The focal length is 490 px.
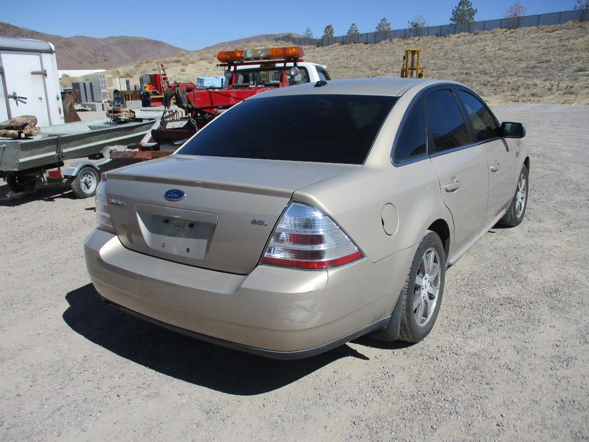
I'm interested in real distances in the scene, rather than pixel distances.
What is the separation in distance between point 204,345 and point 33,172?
17.6ft

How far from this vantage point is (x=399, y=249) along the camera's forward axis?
281cm

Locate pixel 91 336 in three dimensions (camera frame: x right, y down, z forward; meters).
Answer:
(-1.43, 0.81, 3.45)

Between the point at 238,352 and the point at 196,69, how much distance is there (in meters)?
58.7

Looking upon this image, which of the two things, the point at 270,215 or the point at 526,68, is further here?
the point at 526,68

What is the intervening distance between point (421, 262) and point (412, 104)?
1.10 metres

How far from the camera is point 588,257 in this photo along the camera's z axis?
15.7 ft

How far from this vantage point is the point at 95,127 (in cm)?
964

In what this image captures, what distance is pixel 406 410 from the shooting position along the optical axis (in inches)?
104

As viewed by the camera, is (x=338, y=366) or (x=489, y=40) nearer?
(x=338, y=366)

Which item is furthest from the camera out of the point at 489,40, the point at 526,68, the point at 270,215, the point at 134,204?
the point at 489,40

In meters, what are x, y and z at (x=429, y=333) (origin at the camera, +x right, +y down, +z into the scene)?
(0.95, 0.79, 3.44)

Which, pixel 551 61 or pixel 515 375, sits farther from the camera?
pixel 551 61

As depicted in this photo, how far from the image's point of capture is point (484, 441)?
239 centimetres

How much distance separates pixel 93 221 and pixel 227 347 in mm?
4383

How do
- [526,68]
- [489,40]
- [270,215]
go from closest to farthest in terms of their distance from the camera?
[270,215] < [526,68] < [489,40]

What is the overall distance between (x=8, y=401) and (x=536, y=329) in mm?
3383

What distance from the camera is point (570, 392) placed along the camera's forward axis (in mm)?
2760

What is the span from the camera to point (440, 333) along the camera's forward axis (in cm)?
344

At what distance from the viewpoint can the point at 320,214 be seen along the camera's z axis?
2.42 metres

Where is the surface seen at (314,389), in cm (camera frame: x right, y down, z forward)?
(11, 98, 283)

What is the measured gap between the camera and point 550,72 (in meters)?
36.2

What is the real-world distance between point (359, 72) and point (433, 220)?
5004 centimetres
